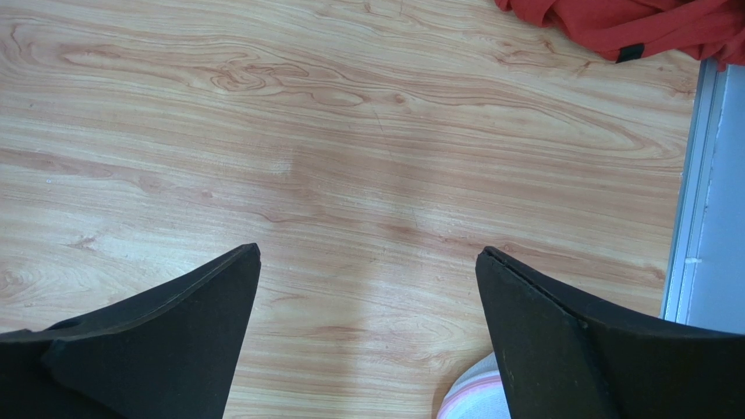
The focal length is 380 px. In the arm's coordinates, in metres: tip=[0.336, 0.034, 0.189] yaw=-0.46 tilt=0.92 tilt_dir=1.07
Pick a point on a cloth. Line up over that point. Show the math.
Cloth: at (696, 27)
Spot straight below the gripper: (358, 235)
Error right in the image ~ 0.270 m
Error up in the image ~ 0.164 m
Image right, in the arm's axes = (cos(yaw), sin(yaw)) = (cos(-0.46), sin(-0.46)) = (0.896, -0.444)
Image up, in the arm's axes = (-sin(yaw), cos(yaw)) = (0.444, 0.896)
Move = error right * image right + error up * image up = 0.270 * (0.896, -0.444) + 0.164 * (0.444, 0.896) = (0.315, 0.027) m
New position = tip + move = (0.336, 0.034) + (0.315, 0.027) = (0.651, 0.061) m
Length of the move = sqrt(0.315**2 + 0.027**2) = 0.316 m
Lined up before moving (within 0.02 m)? 0.316 >= 0.02, so no
